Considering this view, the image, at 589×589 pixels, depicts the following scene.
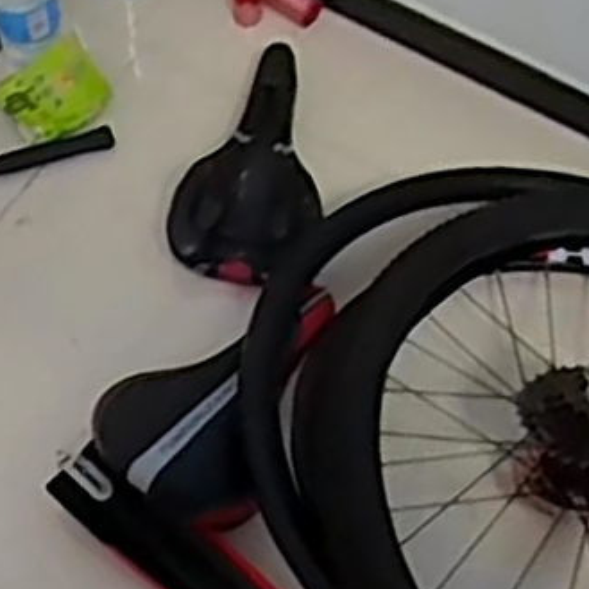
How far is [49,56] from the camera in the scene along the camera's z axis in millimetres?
1213

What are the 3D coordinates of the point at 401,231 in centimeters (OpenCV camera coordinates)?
(9.4, -5.5, 111.2)

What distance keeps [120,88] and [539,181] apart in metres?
0.522

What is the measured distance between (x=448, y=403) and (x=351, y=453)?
0.520 feet

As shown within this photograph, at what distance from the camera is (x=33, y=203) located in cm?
117.9

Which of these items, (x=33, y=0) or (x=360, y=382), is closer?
(x=360, y=382)

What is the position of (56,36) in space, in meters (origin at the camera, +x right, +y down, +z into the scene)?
(-0.237, -0.255, 1.215)

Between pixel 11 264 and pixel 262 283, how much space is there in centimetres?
24.7

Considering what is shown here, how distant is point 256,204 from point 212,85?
283mm

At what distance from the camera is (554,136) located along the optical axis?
1200mm

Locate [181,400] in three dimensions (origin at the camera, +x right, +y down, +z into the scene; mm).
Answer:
(-94, 88, 1007)

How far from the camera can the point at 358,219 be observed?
111.7cm

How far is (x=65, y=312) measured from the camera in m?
1.117

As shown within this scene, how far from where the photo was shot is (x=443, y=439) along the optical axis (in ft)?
3.442

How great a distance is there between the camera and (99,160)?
1.199 metres

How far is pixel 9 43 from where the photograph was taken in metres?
1.220

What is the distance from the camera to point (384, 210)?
3.676 ft

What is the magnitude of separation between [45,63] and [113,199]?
0.162 metres

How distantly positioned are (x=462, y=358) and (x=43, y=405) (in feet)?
1.223
